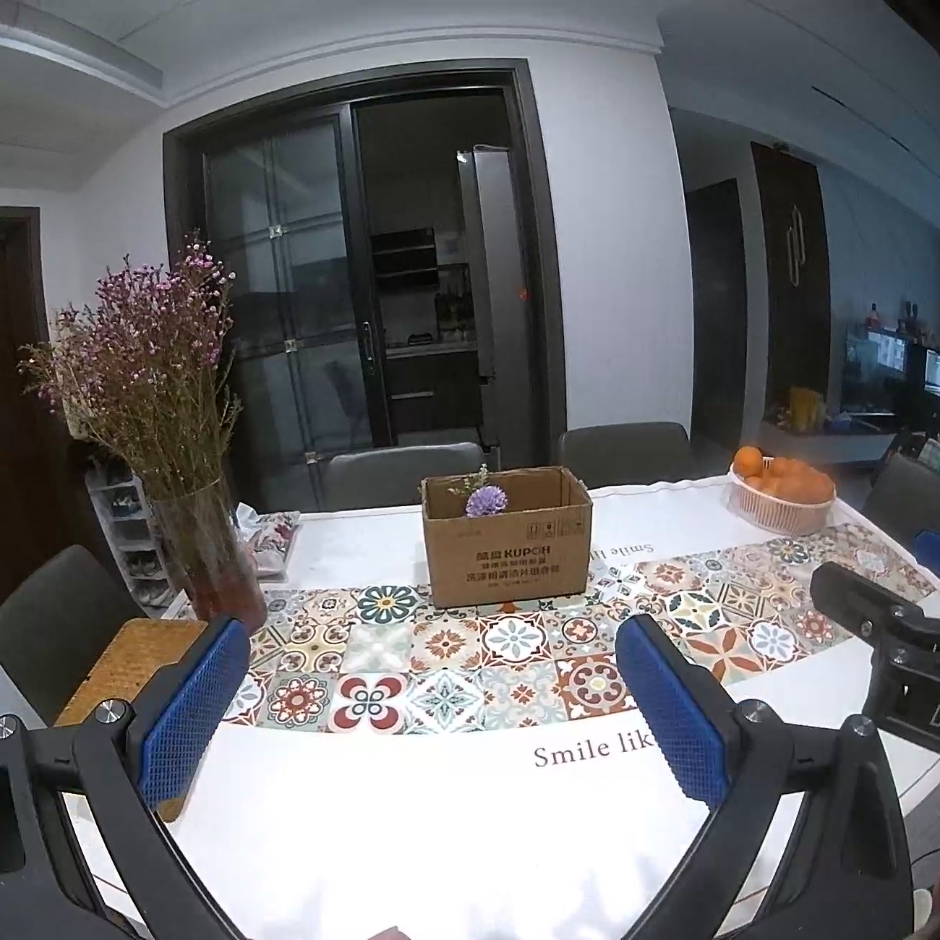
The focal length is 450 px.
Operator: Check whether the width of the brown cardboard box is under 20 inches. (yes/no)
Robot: Yes.
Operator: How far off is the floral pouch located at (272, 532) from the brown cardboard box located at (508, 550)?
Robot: Approx. 18.2 inches.
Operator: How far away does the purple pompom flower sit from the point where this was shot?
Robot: Approx. 25.1 inches.
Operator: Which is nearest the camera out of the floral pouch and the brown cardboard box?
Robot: The brown cardboard box.
